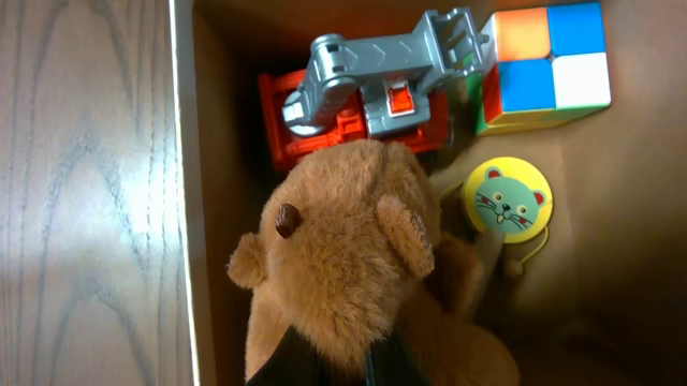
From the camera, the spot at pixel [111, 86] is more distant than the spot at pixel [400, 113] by 0.093 meters.
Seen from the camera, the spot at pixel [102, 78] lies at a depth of 0.228 meters.
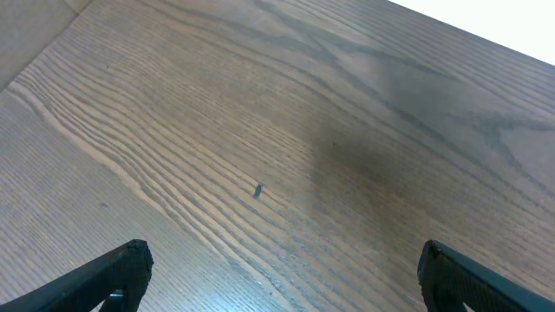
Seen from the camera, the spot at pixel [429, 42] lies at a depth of 0.325 meters.
